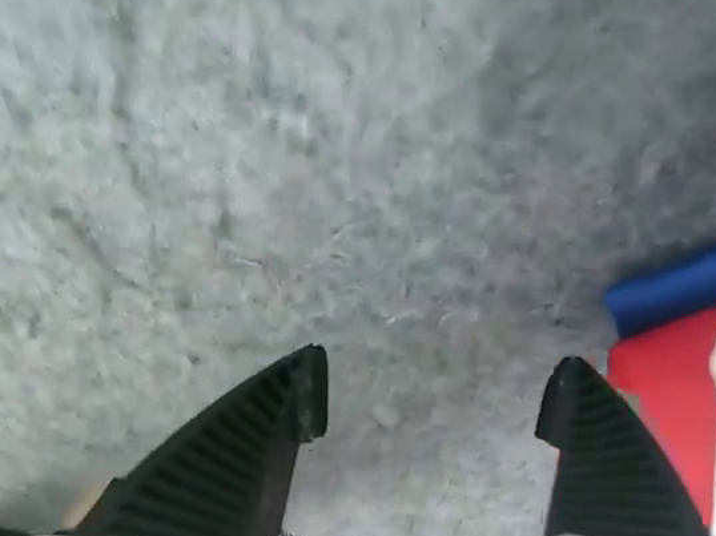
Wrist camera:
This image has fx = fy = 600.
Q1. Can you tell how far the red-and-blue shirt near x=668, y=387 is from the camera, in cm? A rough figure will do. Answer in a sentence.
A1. From the lens, the red-and-blue shirt near x=668, y=387 is about 15 cm away.

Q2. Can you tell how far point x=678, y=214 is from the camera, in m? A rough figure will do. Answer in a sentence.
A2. The z-distance from the camera to point x=678, y=214 is 0.16 m.

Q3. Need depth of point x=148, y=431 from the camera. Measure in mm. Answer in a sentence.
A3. The depth of point x=148, y=431 is 243 mm.

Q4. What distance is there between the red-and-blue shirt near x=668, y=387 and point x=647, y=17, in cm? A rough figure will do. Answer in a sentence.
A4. The actual distance between the red-and-blue shirt near x=668, y=387 and point x=647, y=17 is close to 9 cm.

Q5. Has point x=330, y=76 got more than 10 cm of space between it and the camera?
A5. yep

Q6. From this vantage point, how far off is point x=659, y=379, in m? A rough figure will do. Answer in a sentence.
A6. From where the picture was taken, point x=659, y=379 is about 0.15 m away.

